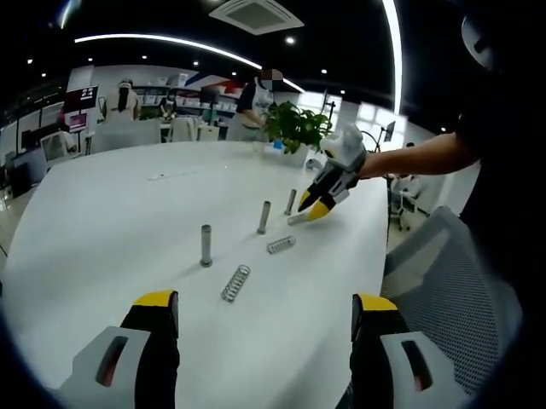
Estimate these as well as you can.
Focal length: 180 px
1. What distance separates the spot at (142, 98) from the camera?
298.8 centimetres
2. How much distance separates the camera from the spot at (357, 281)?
24.5 centimetres
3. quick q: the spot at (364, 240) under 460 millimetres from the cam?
yep
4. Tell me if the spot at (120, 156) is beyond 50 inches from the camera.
nope
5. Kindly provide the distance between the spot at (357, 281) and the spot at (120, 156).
94.8 centimetres
